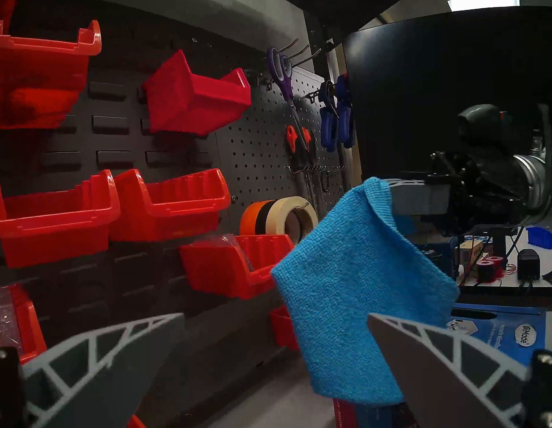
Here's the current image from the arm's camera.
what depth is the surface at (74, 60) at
23.1 cm.
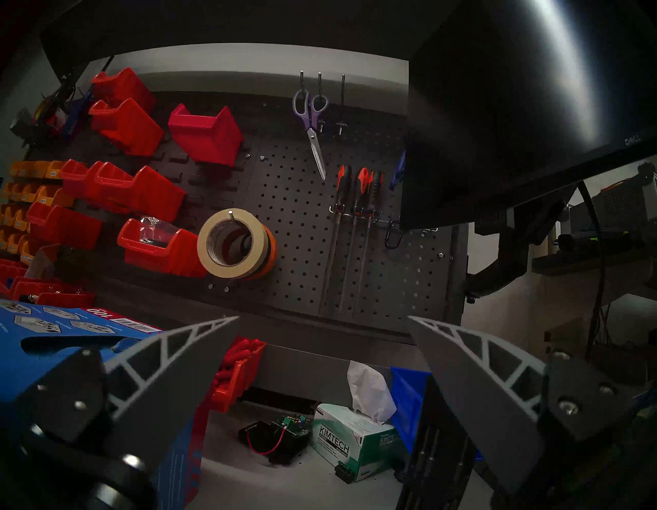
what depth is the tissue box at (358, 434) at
33.5 cm.
